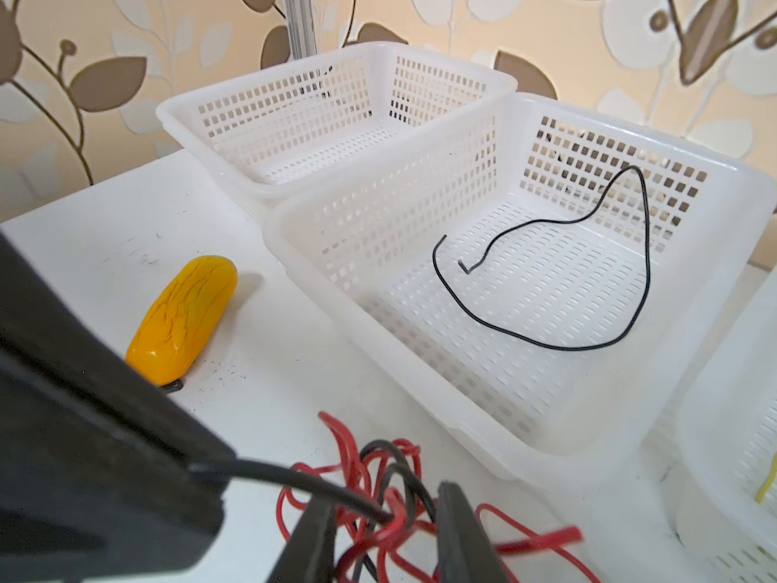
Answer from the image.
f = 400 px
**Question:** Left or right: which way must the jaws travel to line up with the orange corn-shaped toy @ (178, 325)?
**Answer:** left

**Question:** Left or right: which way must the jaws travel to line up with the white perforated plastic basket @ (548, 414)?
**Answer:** right

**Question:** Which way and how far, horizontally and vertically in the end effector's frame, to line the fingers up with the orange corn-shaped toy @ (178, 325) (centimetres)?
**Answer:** left by 15.9 centimetres; down by 8.5 centimetres

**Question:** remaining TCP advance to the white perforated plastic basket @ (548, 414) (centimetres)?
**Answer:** 15.8 centimetres

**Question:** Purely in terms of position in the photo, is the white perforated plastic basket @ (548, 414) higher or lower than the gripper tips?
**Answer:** higher

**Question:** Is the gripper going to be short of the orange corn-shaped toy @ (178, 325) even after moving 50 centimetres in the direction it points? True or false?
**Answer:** false

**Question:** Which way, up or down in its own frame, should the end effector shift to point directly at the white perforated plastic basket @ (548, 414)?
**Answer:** down

